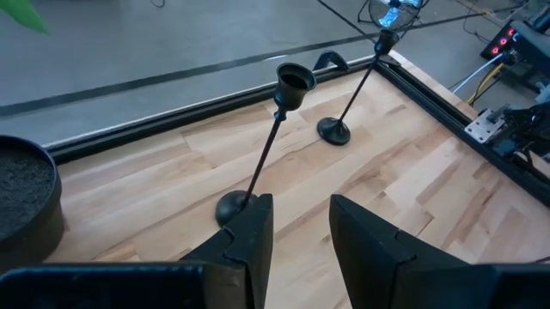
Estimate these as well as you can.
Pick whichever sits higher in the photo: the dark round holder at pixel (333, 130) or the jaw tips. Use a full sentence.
In the photo, the dark round holder at pixel (333, 130) appears higher than the jaw tips.
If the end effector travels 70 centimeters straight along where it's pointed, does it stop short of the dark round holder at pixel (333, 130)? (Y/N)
N
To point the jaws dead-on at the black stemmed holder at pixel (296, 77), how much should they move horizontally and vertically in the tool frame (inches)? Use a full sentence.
In gripper coordinates, pointing the fingers straight at the black stemmed holder at pixel (296, 77) calls for a shift of 0.2 inches to the right and 1.6 inches up.
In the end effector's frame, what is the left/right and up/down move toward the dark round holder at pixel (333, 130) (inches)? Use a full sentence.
The in-plane displacement from the gripper axis to the dark round holder at pixel (333, 130) amounts to 3.7 inches to the right and 2.9 inches down.
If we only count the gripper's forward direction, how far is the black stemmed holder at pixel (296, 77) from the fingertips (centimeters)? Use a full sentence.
The along-axis distance from the fingertips to the black stemmed holder at pixel (296, 77) works out to 13.6 centimeters.
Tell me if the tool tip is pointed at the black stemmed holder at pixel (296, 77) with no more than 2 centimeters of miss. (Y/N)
N
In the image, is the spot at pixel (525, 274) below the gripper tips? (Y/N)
Y.
